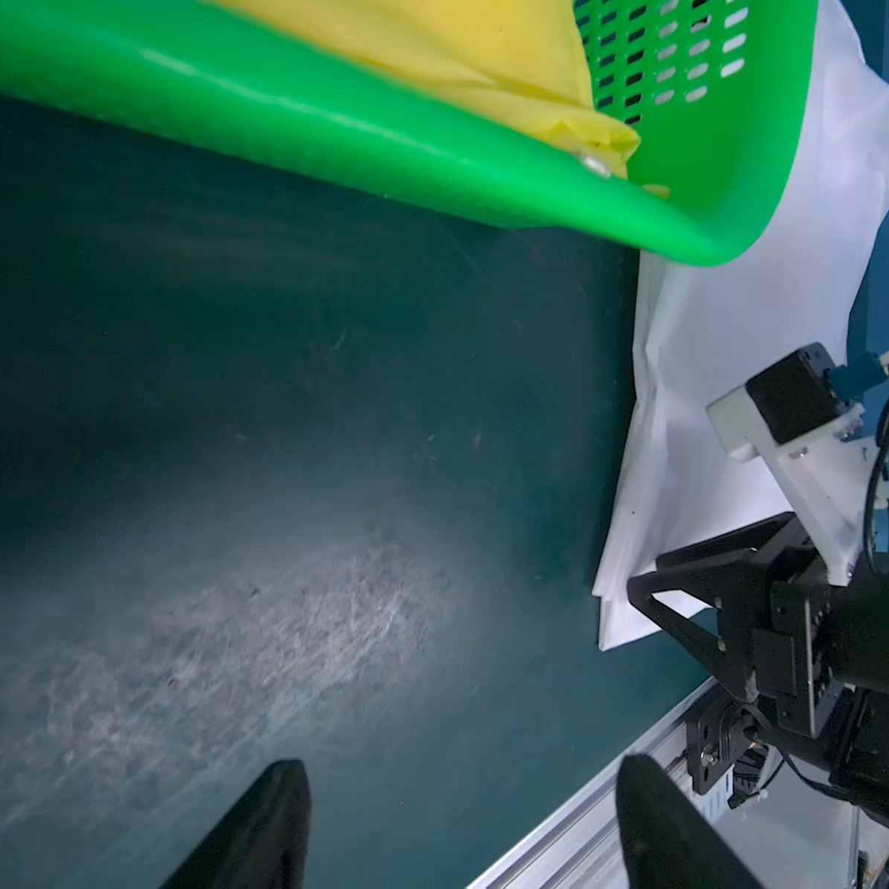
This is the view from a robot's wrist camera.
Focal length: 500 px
Q: I need the approach-axis distance from the fingertips to the green basket at (378, 145). Answer in mm. A rough figure will do.
A: 40
Q: I need to center on the folded white raincoat at (742, 308). Shift left or right?
A: right
Q: Compute the x-y correction (end-effector frame, no approach) needed to point the gripper at the green basket at (378, 145). Answer in mm. A rough figure will do.
A: left 16, then up 94
Q: Tell me whether the folded white raincoat at (742, 308) is above or below the gripper axis in the wrist view, and how far. Answer in mm. A rough figure will do.
A: up 27
Q: vertical gripper-frame offset to the folded yellow raincoat at (420, 39)? Answer in mm. A rough figure will do.
A: up 124
Q: So is the folded yellow raincoat at (420, 39) left of the fingers, or right of them?
A: left
Q: Tell me how much farther the gripper must advance to line up with the folded white raincoat at (742, 308). Answer in mm. A rough figure will do.
A: 235
